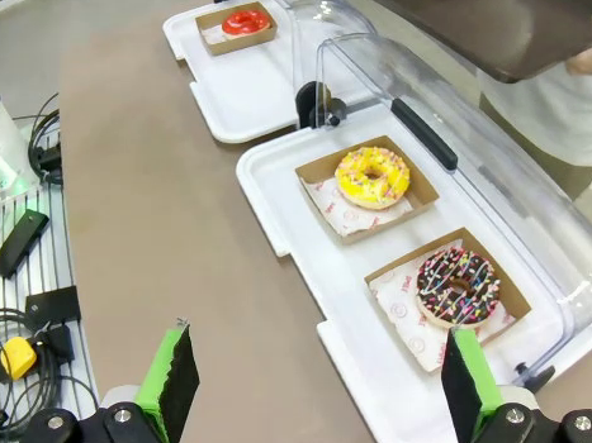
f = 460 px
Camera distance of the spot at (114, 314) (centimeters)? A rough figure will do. 52 cm
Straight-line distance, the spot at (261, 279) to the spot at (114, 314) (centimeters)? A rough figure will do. 19 cm
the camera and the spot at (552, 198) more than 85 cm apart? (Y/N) N
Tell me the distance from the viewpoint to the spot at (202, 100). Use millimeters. 712 mm
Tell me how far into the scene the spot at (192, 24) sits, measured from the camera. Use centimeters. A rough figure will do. 88 cm
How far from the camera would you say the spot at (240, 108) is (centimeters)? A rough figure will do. 71 cm
